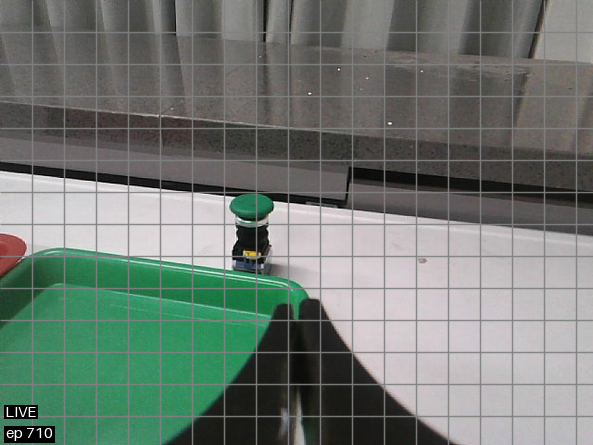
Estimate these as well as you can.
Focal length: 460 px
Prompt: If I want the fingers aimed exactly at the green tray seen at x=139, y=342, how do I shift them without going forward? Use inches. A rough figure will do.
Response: Left: 5 inches / down: 6 inches.

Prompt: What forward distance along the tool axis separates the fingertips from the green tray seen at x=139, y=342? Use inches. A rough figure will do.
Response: 8 inches.

